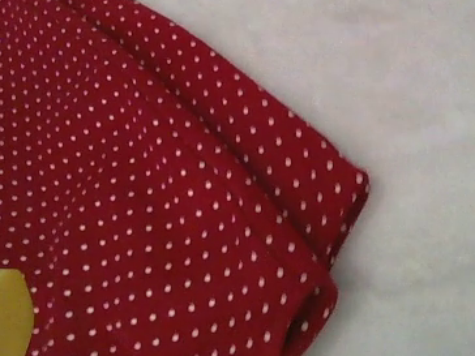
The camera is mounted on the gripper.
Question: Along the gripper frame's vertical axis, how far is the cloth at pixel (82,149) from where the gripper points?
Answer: Down: 112 mm.

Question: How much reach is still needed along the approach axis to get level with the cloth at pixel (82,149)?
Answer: 233 mm.

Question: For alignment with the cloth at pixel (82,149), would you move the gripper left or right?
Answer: Left.

